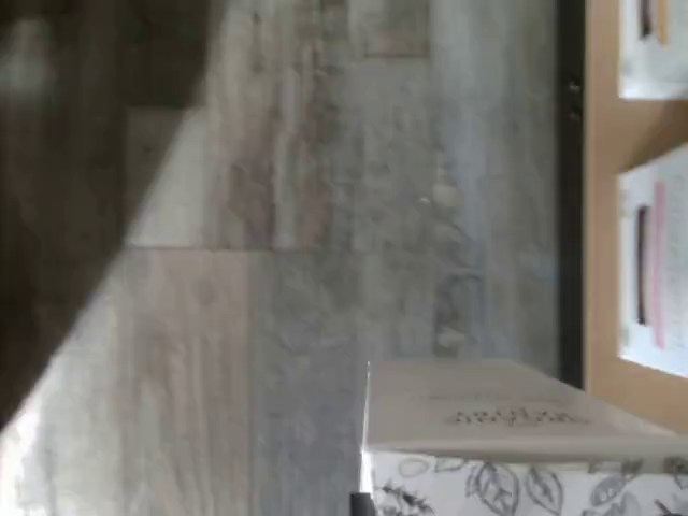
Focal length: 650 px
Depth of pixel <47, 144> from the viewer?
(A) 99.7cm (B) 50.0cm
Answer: (B) 50.0cm
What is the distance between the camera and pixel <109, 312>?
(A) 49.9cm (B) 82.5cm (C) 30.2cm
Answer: (A) 49.9cm
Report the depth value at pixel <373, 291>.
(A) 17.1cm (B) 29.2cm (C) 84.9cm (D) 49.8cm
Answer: (D) 49.8cm
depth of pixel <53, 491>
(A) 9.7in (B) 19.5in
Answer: (B) 19.5in
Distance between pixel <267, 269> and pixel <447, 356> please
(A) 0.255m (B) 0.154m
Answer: (B) 0.154m
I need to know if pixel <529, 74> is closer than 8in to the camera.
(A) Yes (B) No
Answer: (B) No
